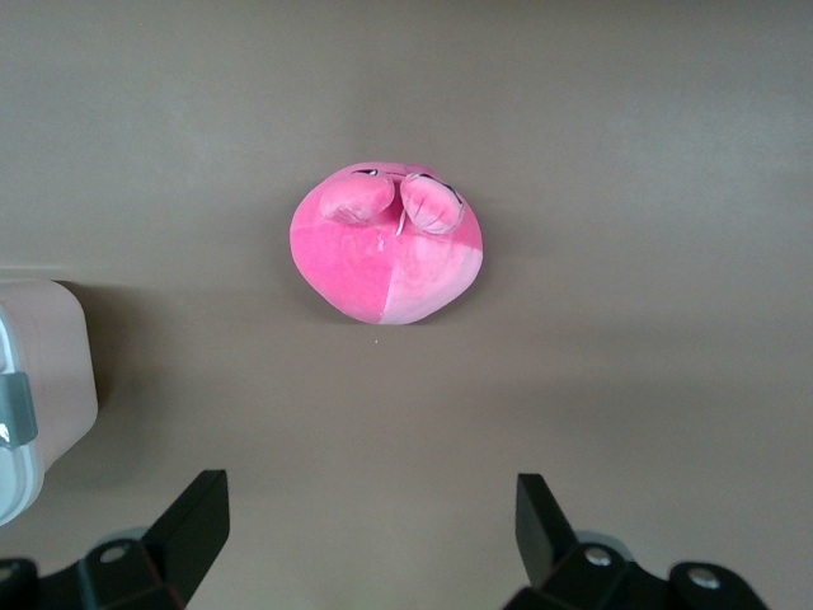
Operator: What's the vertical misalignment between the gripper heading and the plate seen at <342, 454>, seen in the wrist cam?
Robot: There isn't a plate in this view.
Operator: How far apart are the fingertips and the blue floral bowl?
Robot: I can't see the blue floral bowl here.
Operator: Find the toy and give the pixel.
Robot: <389, 247>
